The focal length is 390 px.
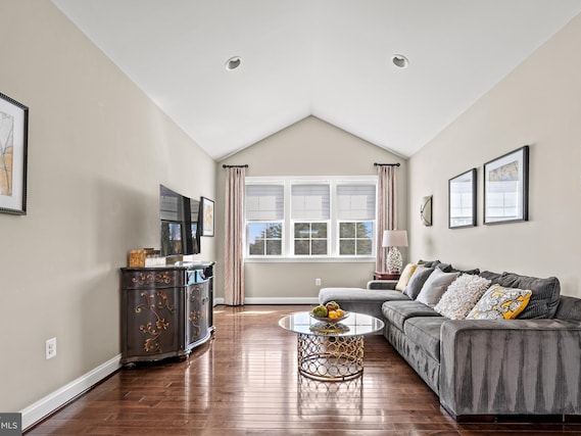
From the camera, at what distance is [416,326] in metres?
3.38

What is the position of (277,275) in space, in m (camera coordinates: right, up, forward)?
(-0.24, -1.02, 6.87)

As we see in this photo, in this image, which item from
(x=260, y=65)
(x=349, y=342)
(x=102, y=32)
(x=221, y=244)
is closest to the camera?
(x=102, y=32)

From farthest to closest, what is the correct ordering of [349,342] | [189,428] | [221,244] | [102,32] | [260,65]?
1. [221,244]
2. [260,65]
3. [349,342]
4. [102,32]
5. [189,428]

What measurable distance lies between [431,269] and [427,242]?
1088 mm

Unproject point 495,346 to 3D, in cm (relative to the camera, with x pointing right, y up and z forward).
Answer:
(129, -81, 248)

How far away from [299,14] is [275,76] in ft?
3.54

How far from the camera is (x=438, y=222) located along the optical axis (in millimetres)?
5352

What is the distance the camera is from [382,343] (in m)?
4.33

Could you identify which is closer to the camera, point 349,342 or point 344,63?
point 349,342

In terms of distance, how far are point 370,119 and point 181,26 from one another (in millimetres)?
3426

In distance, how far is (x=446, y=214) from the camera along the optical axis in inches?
198

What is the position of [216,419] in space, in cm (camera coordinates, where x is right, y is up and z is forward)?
(-48, -130, 248)

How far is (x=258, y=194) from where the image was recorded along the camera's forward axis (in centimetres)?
703

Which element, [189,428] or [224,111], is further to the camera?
[224,111]

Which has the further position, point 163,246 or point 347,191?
point 347,191

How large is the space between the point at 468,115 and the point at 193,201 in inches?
130

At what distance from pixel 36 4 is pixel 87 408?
2.67 metres

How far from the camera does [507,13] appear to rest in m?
2.86

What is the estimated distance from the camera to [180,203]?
13.5ft

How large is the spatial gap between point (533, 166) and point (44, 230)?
12.0 ft

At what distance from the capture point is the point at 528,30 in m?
2.95

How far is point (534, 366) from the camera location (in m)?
2.46
